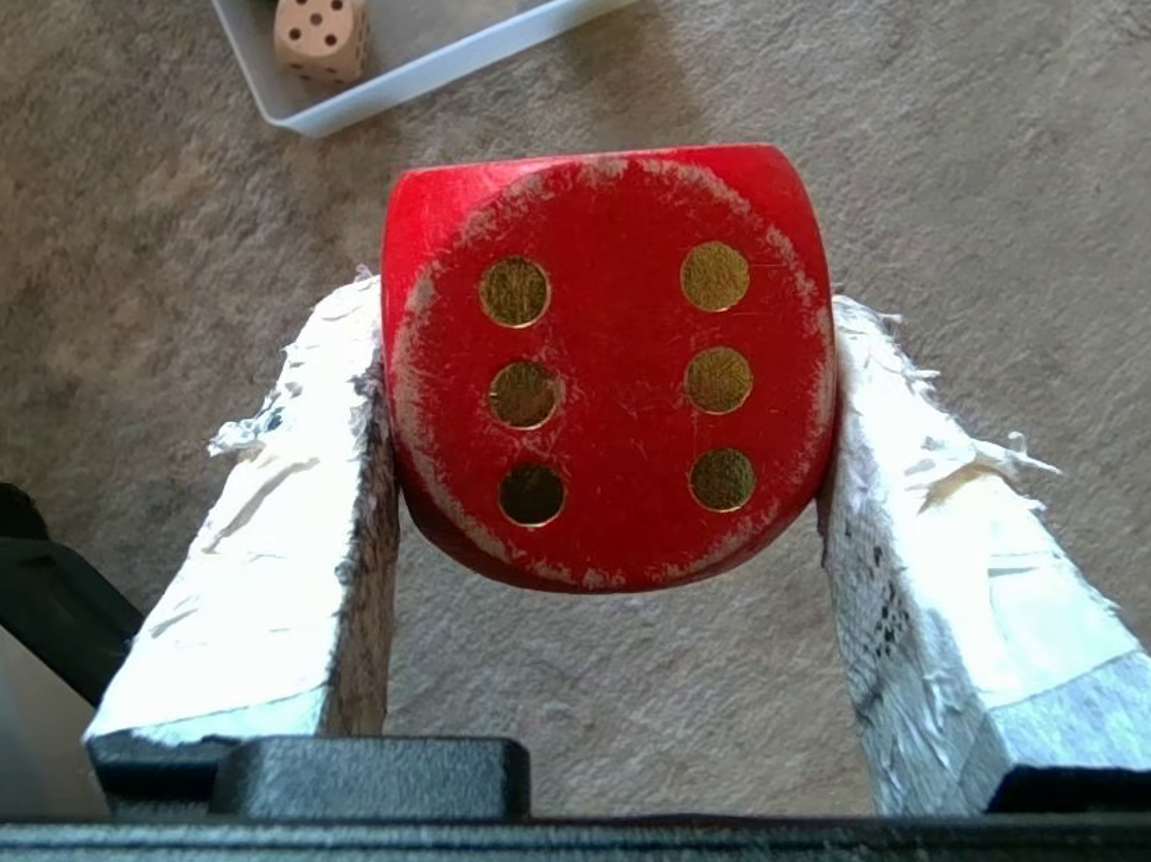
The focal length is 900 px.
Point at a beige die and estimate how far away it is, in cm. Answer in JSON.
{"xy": [319, 17], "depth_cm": 53.9}
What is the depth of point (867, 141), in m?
0.59
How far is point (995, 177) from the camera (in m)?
0.59
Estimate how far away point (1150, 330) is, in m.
0.59
